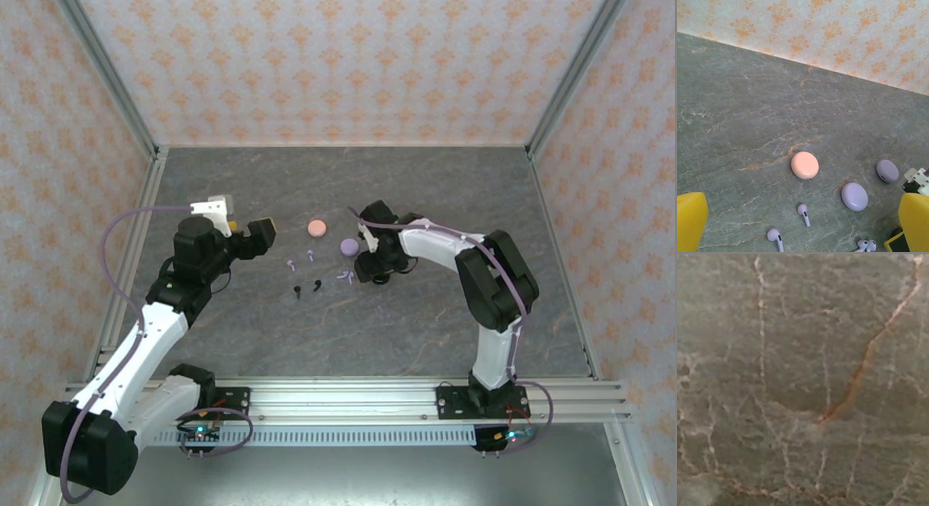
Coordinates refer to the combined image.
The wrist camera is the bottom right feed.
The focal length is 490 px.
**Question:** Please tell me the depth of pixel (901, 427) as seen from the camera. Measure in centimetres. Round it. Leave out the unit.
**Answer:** 9

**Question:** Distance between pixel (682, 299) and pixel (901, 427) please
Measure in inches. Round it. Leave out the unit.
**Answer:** 2

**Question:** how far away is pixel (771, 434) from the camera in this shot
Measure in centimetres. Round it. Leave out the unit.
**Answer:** 9

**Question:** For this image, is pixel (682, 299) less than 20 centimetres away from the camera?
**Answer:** yes

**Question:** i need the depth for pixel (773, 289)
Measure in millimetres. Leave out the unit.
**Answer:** 84

